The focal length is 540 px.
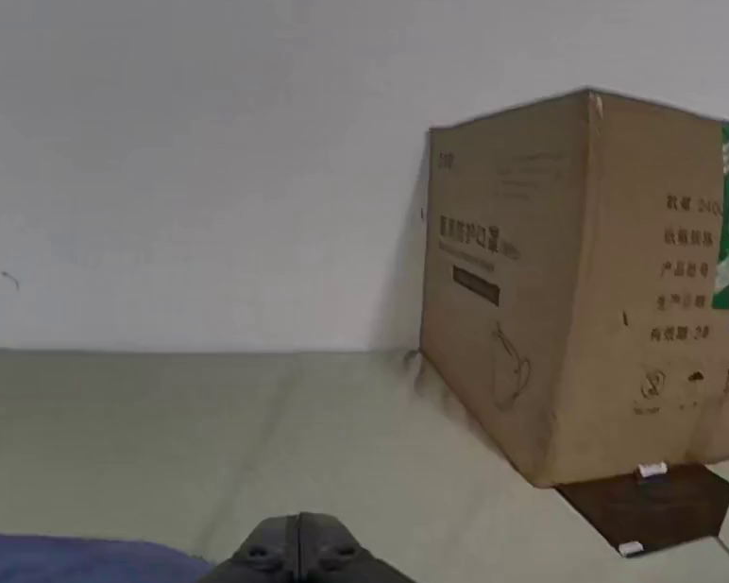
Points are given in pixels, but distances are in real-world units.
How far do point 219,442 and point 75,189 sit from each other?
67.4cm

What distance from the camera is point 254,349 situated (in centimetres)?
116.9

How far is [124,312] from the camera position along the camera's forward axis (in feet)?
3.59

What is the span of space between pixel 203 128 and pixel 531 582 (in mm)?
998

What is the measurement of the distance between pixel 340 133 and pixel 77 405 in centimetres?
75.3

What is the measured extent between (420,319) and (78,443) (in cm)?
78.9

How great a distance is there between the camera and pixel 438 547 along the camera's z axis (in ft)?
1.72

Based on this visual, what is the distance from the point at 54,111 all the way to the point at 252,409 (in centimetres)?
76.8

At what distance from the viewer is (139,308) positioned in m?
1.10

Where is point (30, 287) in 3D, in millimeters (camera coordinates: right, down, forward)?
(-739, -11, 1038)

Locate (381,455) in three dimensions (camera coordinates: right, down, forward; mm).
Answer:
(26, 227, 722)

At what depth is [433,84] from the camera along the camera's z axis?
3.722ft

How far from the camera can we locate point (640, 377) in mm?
650

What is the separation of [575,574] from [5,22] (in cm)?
141.1

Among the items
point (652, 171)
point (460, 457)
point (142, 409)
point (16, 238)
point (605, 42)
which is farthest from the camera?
point (605, 42)

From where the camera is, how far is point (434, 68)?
3.701 feet

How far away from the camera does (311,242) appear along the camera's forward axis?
3.778 ft

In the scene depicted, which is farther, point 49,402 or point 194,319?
point 194,319

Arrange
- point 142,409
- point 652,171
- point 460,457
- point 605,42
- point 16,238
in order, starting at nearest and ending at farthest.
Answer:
1. point 652,171
2. point 460,457
3. point 142,409
4. point 16,238
5. point 605,42

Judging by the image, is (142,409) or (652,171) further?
(142,409)

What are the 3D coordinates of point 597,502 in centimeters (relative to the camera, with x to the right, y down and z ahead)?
(30.3, 26.2, 61.5)

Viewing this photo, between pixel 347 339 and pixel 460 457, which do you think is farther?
pixel 347 339

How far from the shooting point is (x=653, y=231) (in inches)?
24.01
